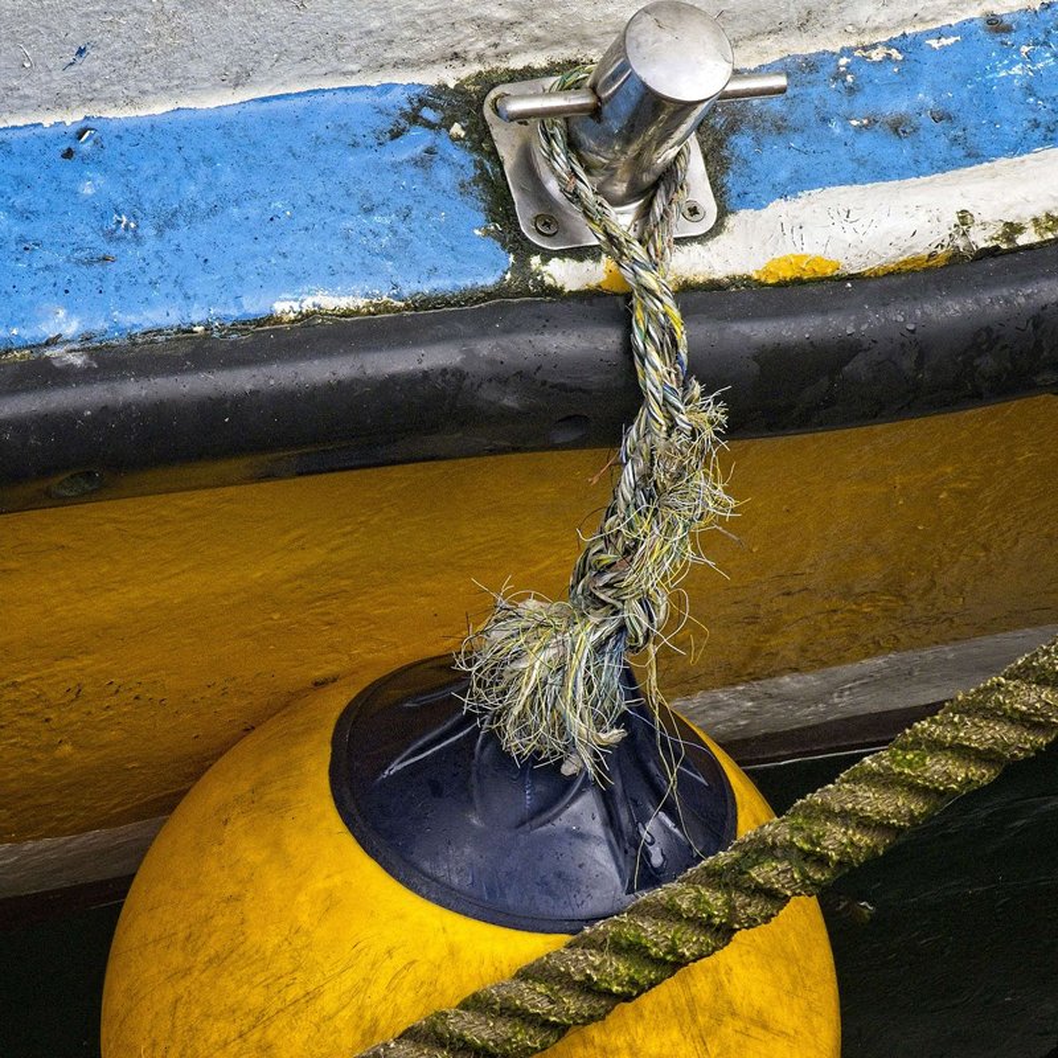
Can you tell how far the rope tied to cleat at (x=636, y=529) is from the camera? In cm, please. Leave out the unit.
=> 105.9
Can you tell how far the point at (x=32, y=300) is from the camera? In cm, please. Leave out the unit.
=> 103.6
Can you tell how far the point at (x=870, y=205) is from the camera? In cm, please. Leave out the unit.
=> 112.8
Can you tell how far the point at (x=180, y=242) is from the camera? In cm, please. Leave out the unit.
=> 106.3
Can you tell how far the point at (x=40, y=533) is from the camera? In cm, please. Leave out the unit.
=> 113.6
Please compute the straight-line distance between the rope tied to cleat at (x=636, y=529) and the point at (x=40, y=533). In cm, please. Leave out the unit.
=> 34.1
